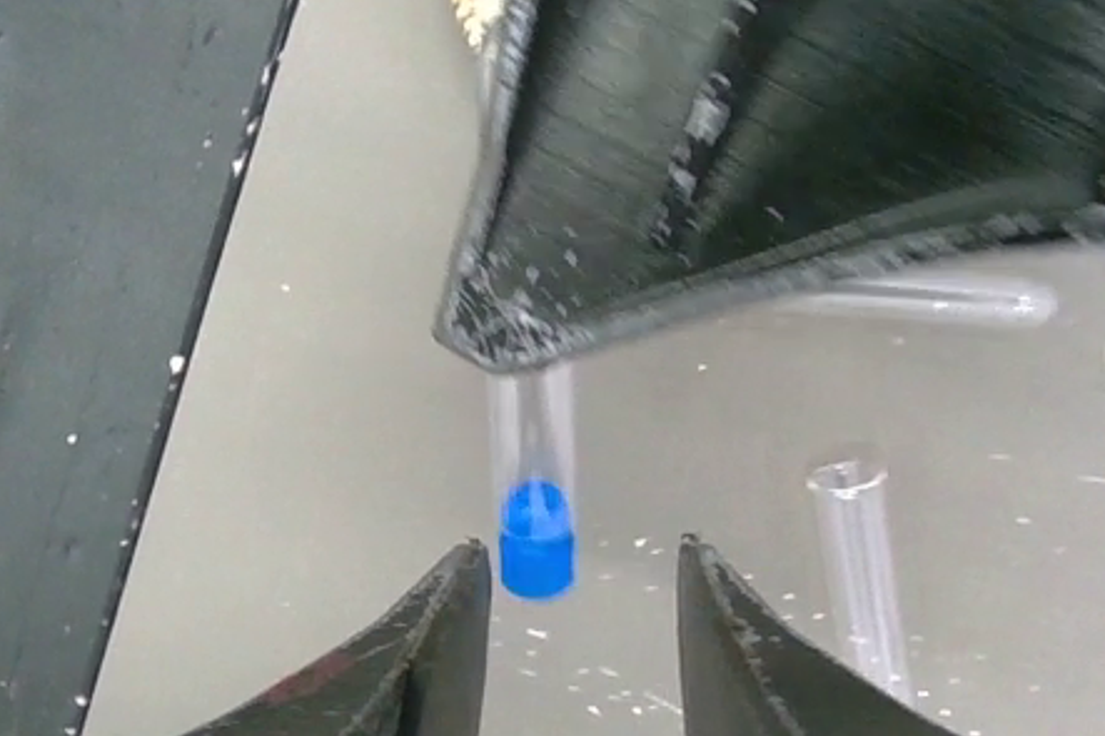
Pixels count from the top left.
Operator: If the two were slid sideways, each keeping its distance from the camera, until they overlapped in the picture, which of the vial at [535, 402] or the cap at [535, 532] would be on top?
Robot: the cap
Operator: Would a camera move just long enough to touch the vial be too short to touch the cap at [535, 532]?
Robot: no
